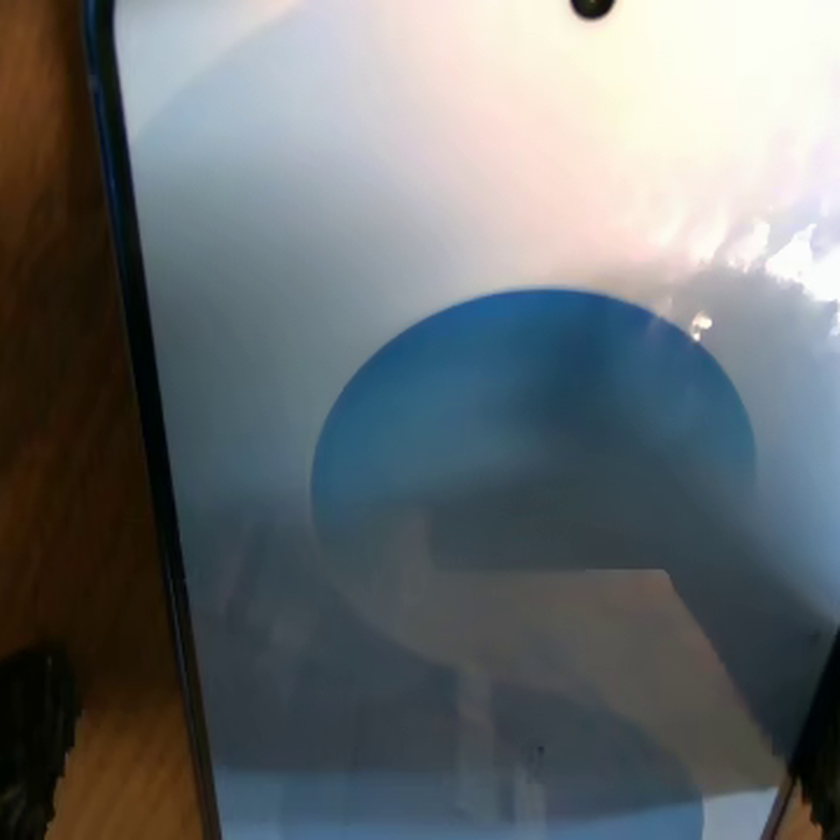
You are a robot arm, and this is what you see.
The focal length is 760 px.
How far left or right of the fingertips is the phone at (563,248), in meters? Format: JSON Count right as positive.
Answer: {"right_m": 0.012}
